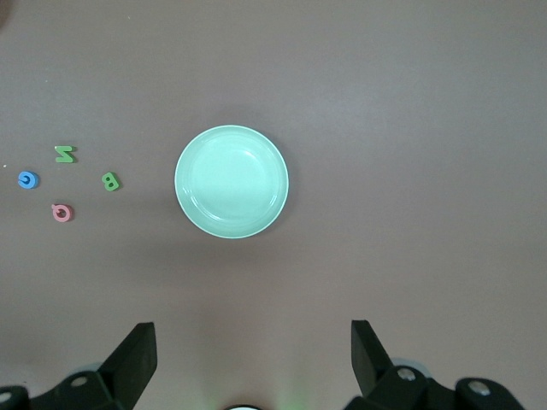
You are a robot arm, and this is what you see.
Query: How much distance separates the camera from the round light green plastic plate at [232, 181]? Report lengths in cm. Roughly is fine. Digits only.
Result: 60
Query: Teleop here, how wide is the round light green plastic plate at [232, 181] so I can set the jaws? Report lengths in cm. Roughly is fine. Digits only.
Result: 20
